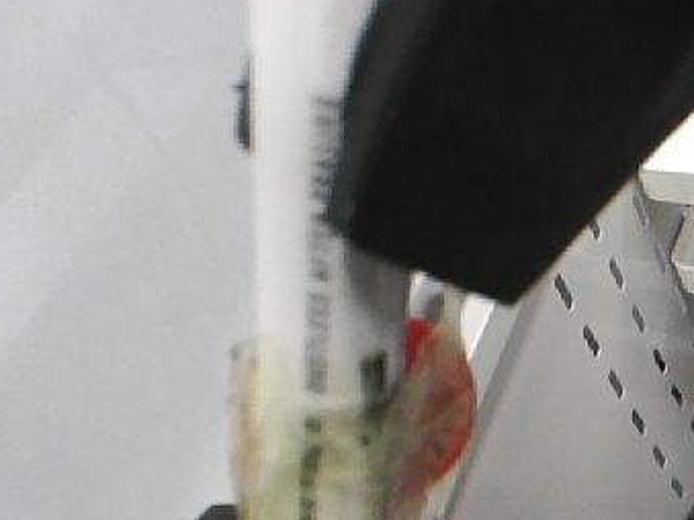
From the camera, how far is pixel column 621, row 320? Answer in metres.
0.501
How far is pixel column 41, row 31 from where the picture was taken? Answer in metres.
0.227
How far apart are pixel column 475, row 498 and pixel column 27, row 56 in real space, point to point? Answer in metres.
0.248
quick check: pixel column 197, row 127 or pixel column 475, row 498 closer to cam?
pixel column 197, row 127
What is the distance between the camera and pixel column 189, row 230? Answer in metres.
0.262
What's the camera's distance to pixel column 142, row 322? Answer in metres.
0.253
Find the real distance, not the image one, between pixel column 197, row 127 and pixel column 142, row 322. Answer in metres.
0.051
